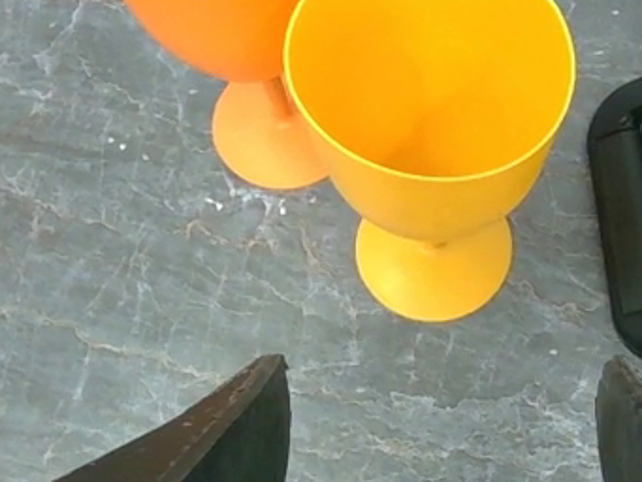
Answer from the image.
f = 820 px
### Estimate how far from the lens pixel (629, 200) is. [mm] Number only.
358

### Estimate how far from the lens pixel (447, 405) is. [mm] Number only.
361

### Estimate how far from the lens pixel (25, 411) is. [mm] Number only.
389

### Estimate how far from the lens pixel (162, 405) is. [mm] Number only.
380

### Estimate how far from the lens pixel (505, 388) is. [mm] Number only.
359

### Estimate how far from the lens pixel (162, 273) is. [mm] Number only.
403

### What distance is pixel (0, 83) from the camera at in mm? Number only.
453

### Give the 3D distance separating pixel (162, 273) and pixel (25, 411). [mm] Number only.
86

